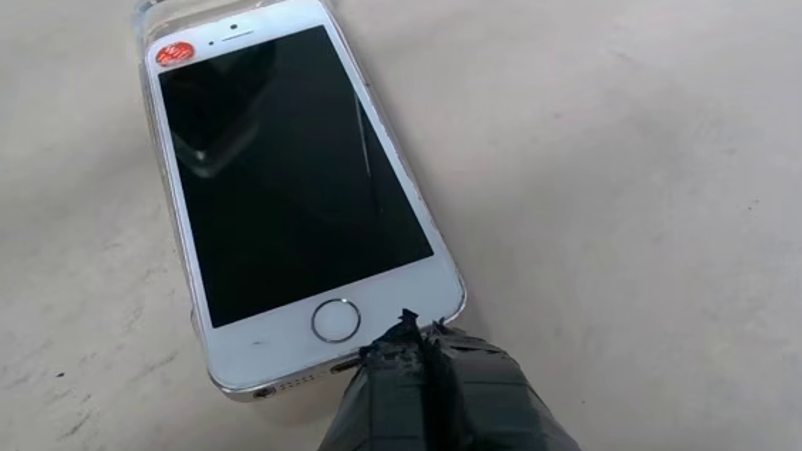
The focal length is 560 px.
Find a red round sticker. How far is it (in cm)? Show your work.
Pixel: (178, 51)
Edge pixels: (157, 59), (193, 47)
Apparent size = sqrt((193 - 157)^2 + (59 - 47)^2) = 38 px
True size: about 1.1 cm
Depth = focal length * true size / apparent size = 560 * 1.1 / 38 = 16.2 cm
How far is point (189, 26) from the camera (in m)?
0.167
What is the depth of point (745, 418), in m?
0.114
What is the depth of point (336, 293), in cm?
12.4
